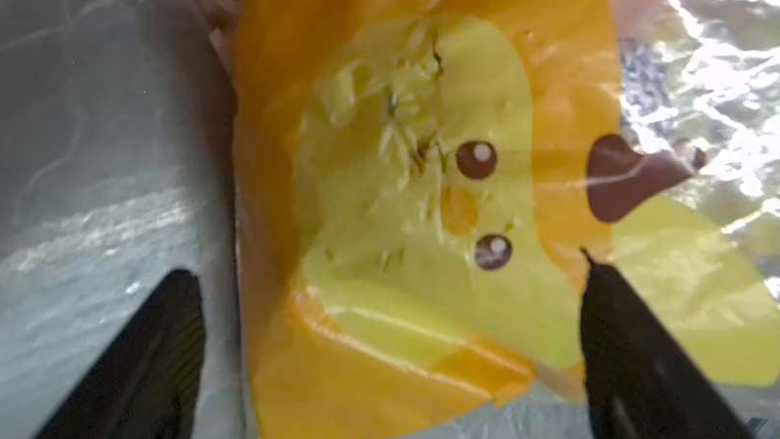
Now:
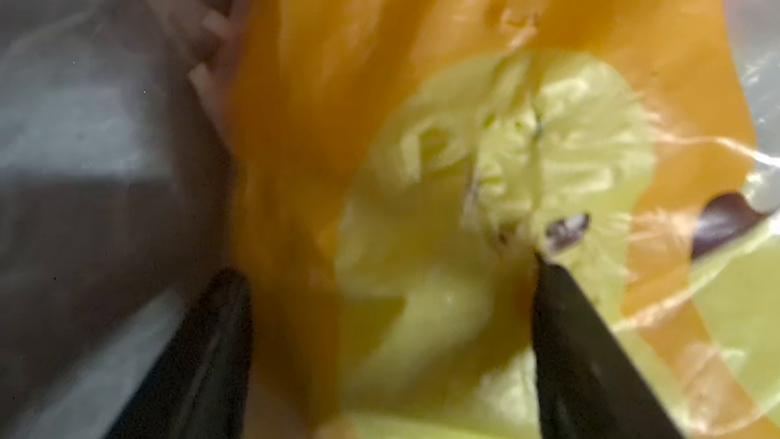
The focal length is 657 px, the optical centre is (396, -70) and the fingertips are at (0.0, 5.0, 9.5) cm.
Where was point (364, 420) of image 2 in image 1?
[319, 281]
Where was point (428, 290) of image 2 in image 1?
[361, 184]
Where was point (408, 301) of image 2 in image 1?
[346, 191]
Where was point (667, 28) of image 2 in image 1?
out of view
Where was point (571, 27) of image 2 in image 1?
out of view
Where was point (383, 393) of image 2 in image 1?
[330, 261]
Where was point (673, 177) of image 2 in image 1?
[554, 115]
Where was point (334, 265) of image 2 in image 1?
[294, 161]
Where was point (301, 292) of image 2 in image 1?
[275, 181]
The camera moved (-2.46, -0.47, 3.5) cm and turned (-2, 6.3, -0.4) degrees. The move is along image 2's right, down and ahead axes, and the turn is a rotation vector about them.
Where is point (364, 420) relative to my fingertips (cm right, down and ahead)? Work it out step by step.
In image 1: (319, 281)
Lens distortion: small
Corrected for the turn = (319, 281) rotated by (2, -6.3, 0.4) degrees = (244, 258)
Shift in y = 258 - 420 = -162 px
Pixels from centre = 258 - (-70) = 328 px
Depth = (focal length * move down - pixels from centre * move ahead) / shift = (657 * (-0.47) - 328 * 3.5) / (-162) = (-308.79 - 1148) / (-162) = -1456.79 / (-162) = 9.0 cm
Right of the camera ≈ -0.4 cm
Down from the camera ≈ 6.3 cm
From the fingertips = (right, down, depth) - fingertips = (-0.4, 6.3, 9.0) - (0.0, 5.0, 9.5) = (-0.4, 1.3, -0.5) cm
Is that point where the fingertips would close? yes
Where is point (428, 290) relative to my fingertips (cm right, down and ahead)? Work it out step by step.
In image 1: (361, 184)
Lens distortion: small
Corrected for the turn = (361, 184) rotated by (2, -6.3, 0.4) degrees = (287, 160)
Shift in x = 287 - 428 = -141 px
Pixels from centre = 287 - 396 = -109 px
Depth = (focal length * move right - pixels from centre * move ahead) / shift = (657 * (-2.46) - (-109) * 3.5) / (-141) = (-1616.22 - (-381.5)) / (-141) = -1234.72 / (-141) = 8.8 cm
Right of the camera ≈ 0.4 cm
Down from the camera ≈ 4.5 cm
From the fingertips = (right, down, depth) - fingertips = (0.4, 4.5, 8.8) - (0.0, 5.0, 9.5) = (0.4, -0.5, -0.7) cm
Is that point where the fingertips would close? yes
